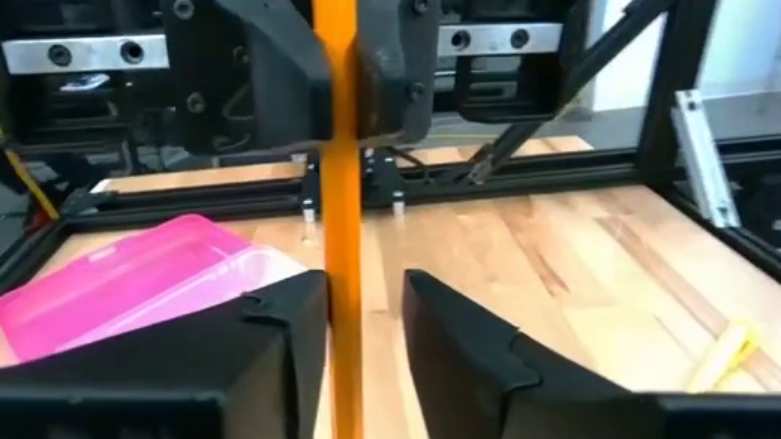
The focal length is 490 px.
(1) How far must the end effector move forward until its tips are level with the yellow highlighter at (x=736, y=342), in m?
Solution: 0.194
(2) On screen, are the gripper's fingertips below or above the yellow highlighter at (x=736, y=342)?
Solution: Above.
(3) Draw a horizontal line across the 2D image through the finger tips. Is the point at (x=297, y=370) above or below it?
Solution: Below.
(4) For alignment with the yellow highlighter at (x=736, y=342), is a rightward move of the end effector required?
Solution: Yes.
